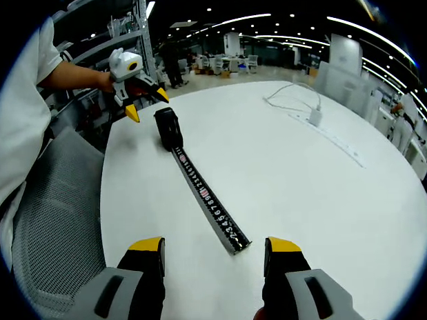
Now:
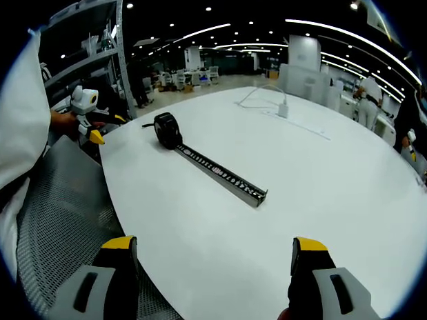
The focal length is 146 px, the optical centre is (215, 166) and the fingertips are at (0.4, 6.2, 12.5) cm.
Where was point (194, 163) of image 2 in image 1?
[185, 175]
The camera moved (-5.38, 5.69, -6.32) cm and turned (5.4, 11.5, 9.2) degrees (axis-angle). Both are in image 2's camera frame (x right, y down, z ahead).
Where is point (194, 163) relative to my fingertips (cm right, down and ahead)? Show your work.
Match in image 1: (185, 175)
Lens distortion: small
Without the rotation = (185, 175) rotated by (-5.4, -11.5, -9.2) degrees = (155, 197)
Disparity in x = 155 - 194 = -39 px
Pixels from centre = 155 - 215 = -60 px
Depth = (focal length × move right - pixels from centre × move ahead) / disparity = (146 × (-5.38) - (-60) × (-6.32)) / (-39) = (-785.48 - 379.2) / (-39) = -1164.68 / (-39) = 29.9 cm
Right of the camera = (x - centre x) × depth / focal length = (194 - 215) × 29.9 / 146 = -4.3 cm
Down from the camera = (y - centre y) × depth / focal length = (163 - 166) × 29.9 / 146 = -0.6 cm
Offset = (right, down, depth) - fingertips = (-4.3, -0.6, 29.9) - (0.4, 6.2, 12.5) = (-4.7, -6.8, 17.4) cm
Would the fingertips close on that exact spot? no
